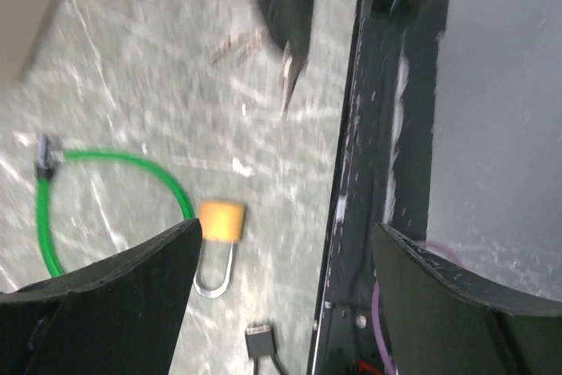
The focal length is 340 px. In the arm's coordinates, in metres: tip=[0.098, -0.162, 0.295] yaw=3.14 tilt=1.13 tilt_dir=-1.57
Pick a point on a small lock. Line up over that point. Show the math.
Small lock: at (222, 215)
Where the gripper would land: (294, 256)
Offset right in the image ≈ -0.090 m
Offset up in the image ≈ 0.048 m
Image right, in the arm's axes = (cos(yaw), sin(yaw)) = (cos(3.14), sin(3.14)) = (-1.000, 0.002)
Image up, in the arm's axes = (-sin(yaw), cos(yaw)) = (-0.002, -1.000)
Move = offset right × image right + offset up × image up = -0.090 × (-1.000, 0.002) + 0.048 × (-0.002, -1.000) = (0.090, -0.048) m
Goal = tip + move = (0.098, -0.162) + (0.090, -0.048) = (0.188, -0.210) m
Length of the move = √(0.090² + (-0.048)²) = 0.102 m
Lined up before the move (within 0.02 m)? 0.102 ≥ 0.02, so no
